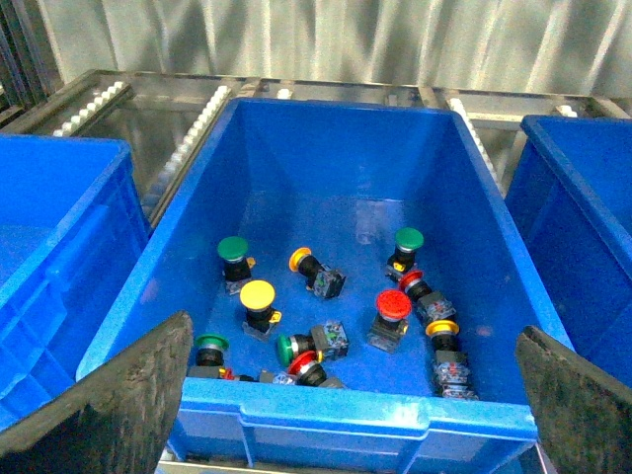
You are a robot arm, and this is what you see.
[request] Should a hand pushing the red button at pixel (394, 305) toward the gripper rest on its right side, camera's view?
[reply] yes
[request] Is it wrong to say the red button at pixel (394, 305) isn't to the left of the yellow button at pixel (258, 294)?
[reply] no
